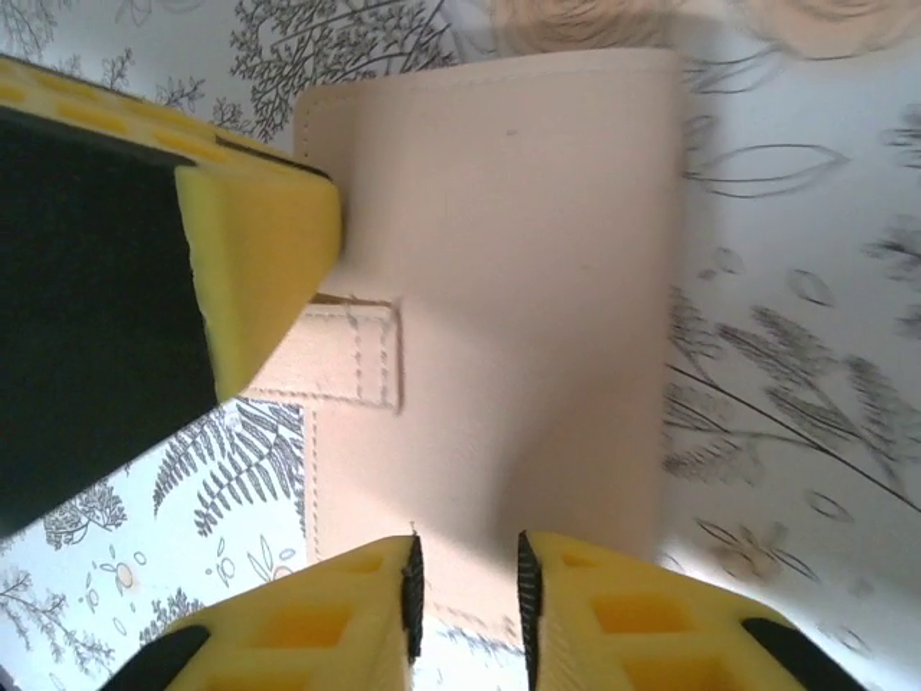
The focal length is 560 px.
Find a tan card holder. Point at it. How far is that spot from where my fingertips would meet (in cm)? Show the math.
Where the fingertips would meet: pixel (471, 559), depth ~ 9.3 cm
Tan card holder: pixel (484, 406), depth ~ 11.0 cm
Forward = object depth - fingertip depth = 11.0 - 9.3 = 1.7 cm
Right of the fingertips ~ 0.3 cm
Down from the fingertips ~ -2.4 cm
Total distance = sqrt(forward**2 + right**2 + down**2) = sqrt(1.7**2 + 0.3**2 + (-2.4)**2) = 3.0 cm
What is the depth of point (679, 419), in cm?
10.3
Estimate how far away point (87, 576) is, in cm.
20.9
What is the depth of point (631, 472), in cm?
10.5
